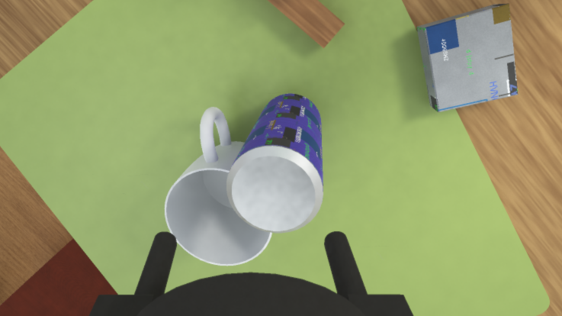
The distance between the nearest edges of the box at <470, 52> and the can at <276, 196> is 9 cm.
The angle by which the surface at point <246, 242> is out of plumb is 2°.
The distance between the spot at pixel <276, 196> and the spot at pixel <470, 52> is 18 cm.
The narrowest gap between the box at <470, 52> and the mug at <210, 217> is 14 cm.
